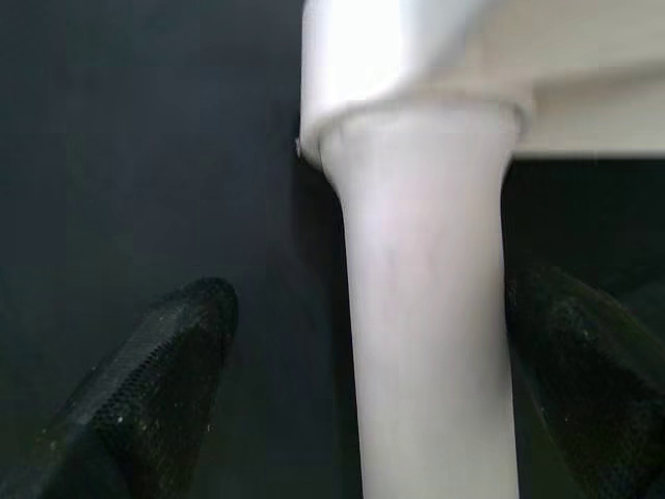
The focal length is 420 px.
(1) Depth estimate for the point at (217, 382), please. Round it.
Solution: 8 cm
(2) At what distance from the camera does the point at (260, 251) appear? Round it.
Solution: 12 cm
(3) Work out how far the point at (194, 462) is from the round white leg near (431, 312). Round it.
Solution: 5 cm
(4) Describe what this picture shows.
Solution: A close-up of a smooth white post joined to a white piece at its top, against a dark background, with a dark textured gripper finger on each side.
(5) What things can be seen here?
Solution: A round white post, the white piece it joins at the top, two dark gripper fingers and a dark background surface.
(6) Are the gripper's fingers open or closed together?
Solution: Open, apart from each other
